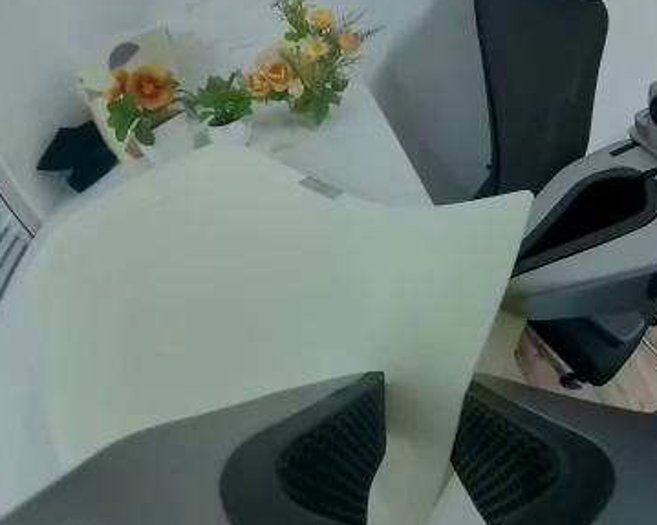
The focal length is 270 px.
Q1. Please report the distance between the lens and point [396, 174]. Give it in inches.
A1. roughly 11.4 in

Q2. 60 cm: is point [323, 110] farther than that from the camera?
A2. nope

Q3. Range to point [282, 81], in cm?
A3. roughly 32.9 cm

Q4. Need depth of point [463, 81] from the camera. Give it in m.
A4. roughly 0.514 m

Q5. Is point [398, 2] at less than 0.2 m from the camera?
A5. nope

